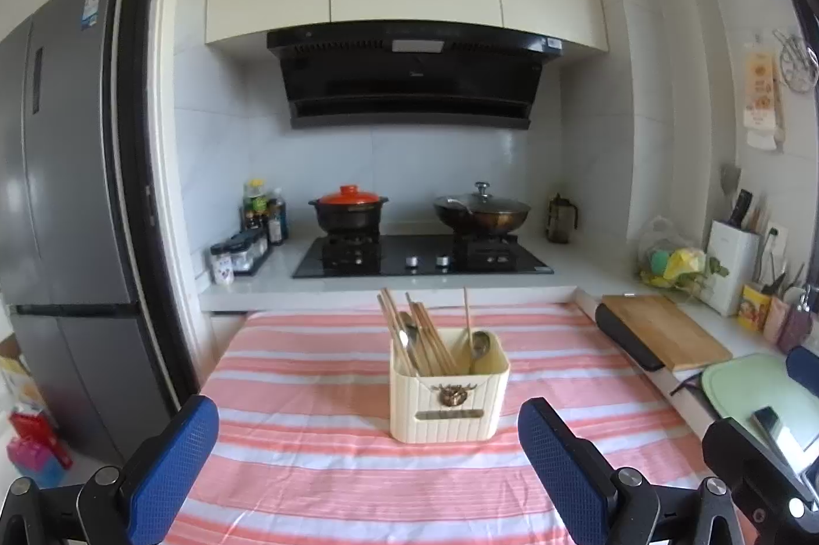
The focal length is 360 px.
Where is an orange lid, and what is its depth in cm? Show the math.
Pixel: (351, 194)
Edge pixels: (327, 194), (376, 194)
Apparent size = 376 - 327 = 49 px
True size ≈ 15.4 cm
Depth = focal length * true size / apparent size = 360 * 15.4 / 49 = 113.1 cm
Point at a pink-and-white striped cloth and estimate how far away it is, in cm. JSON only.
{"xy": [312, 524], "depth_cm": 36.4}
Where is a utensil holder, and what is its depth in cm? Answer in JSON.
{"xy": [432, 409], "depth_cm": 45.6}
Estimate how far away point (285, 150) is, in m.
1.274
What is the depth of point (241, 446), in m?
0.479
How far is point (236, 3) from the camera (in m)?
0.738
